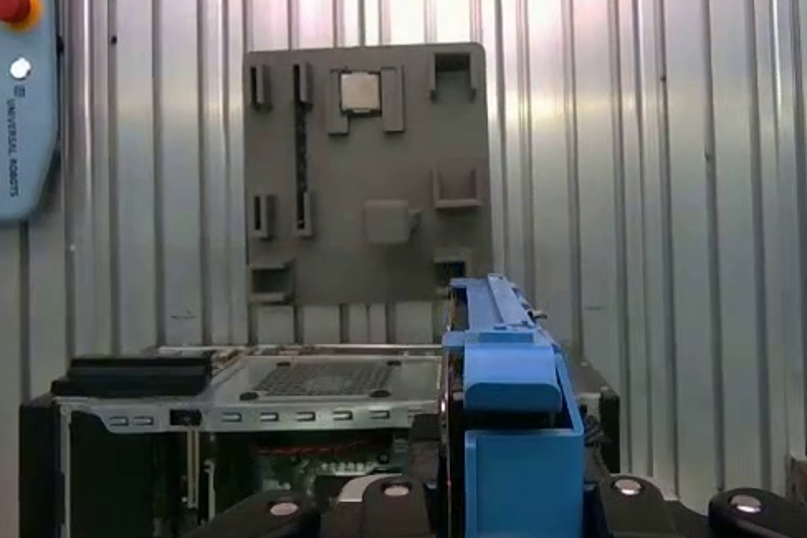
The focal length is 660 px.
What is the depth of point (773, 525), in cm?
10.3
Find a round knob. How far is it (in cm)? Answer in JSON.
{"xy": [7, 2], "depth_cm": 51.5}
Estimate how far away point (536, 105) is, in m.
0.571
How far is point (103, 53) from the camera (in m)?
0.572
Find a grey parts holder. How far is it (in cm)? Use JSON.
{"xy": [367, 179], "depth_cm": 56.0}
